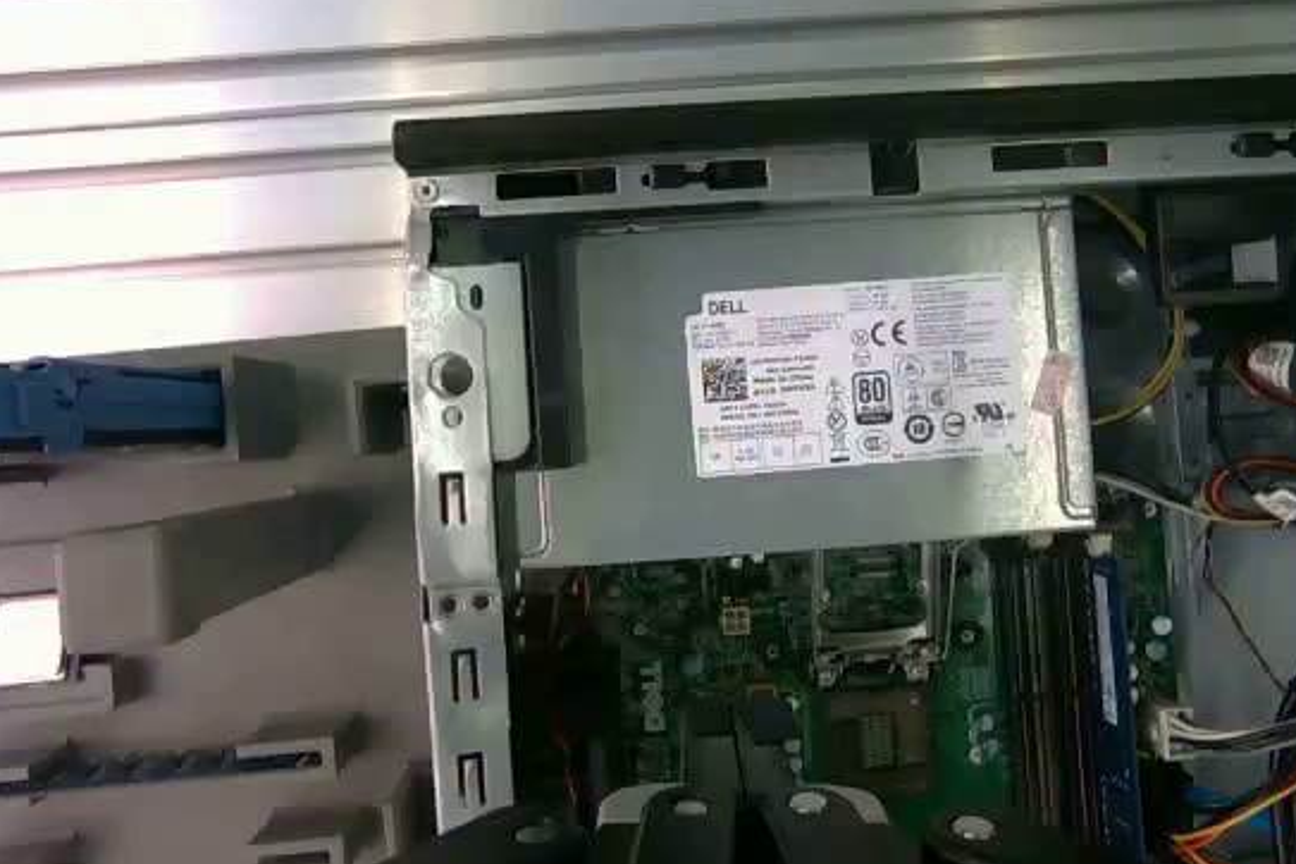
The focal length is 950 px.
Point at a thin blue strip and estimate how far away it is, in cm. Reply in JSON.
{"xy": [79, 406], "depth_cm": 25.0}
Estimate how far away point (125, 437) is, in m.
0.278
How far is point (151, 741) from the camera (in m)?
0.362
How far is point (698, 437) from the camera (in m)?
0.219
